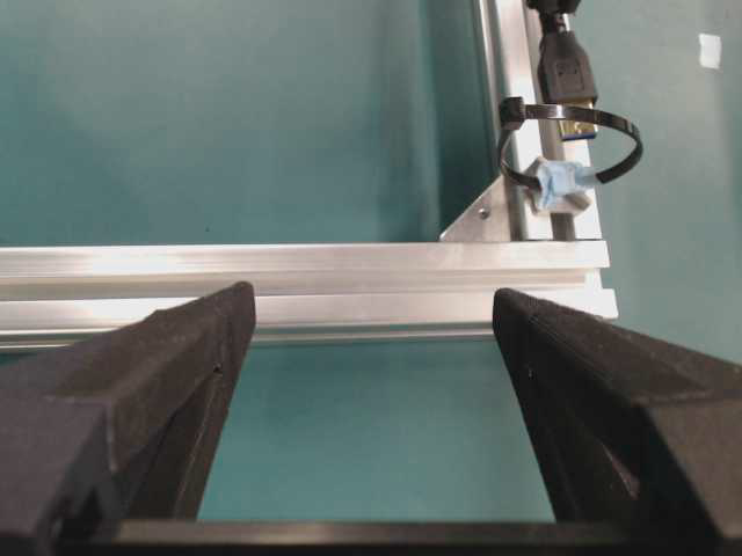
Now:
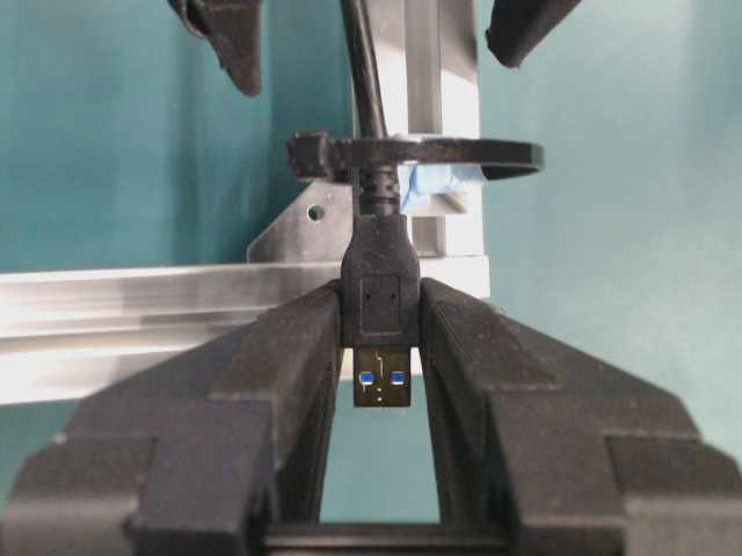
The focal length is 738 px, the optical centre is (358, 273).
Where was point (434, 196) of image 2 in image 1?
[564, 197]
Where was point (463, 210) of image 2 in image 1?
[584, 207]
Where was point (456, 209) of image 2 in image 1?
[579, 206]
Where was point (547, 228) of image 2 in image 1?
[640, 247]
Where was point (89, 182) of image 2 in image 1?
[323, 213]
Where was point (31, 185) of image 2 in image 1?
[285, 215]
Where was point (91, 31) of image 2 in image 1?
[323, 122]
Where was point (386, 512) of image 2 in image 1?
hidden
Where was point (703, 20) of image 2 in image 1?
[728, 112]
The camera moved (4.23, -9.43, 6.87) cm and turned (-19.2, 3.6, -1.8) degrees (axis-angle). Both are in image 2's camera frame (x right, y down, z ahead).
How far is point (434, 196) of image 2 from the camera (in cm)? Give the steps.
Same point in image 1: (564, 197)
Lens distortion: small
Corrected for the turn = (564, 197) rotated by (19.2, -3.6, 1.8) degrees = (538, -62)
Disparity in y = -62 - 196 = -258 px
Pixels from centre = -62 - 273 = -335 px
Depth = (focal length * move down - pixels from centre * move ahead) / disparity = (738 * (-9.43) - (-335) * 6.87) / (-258) = (-6959.34 - (-2301.45)) / (-258) = -4657.89 / (-258) = 18.1 cm
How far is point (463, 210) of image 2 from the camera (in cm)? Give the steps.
Same point in image 1: (584, 207)
Lens distortion: small
Corrected for the turn = (584, 207) rotated by (19.2, -3.6, 1.8) degrees = (558, -49)
Disparity in y = -49 - 210 = -259 px
Pixels from centre = -49 - 273 = -322 px
Depth = (focal length * move down - pixels from centre * move ahead) / disparity = (738 * (-9.43) - (-322) * 6.87) / (-259) = (-6959.34 - (-2212.14)) / (-259) = -4747.2 / (-259) = 18.3 cm
